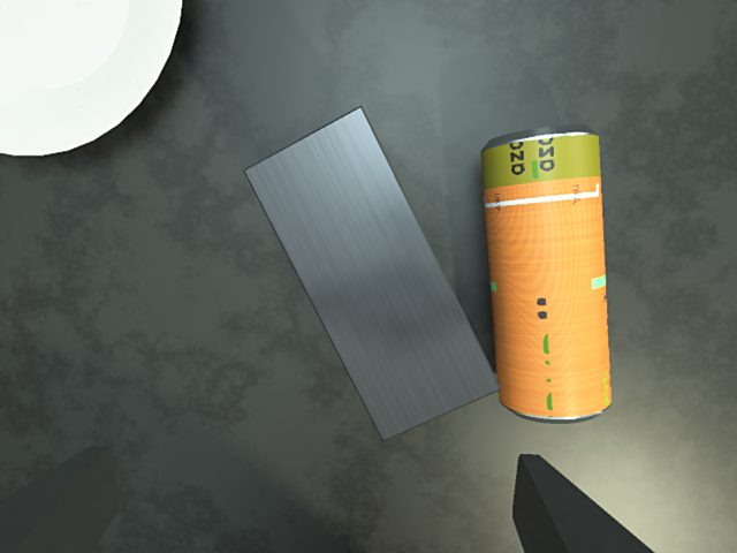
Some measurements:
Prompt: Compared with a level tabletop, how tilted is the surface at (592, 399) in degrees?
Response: Around 26°

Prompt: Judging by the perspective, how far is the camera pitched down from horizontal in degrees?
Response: Around 81°

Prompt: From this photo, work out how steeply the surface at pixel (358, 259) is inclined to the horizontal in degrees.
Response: Around 0°

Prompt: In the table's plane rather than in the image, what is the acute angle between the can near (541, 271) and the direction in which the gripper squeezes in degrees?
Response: Around 83°

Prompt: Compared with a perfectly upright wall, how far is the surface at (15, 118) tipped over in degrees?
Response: Around 63°

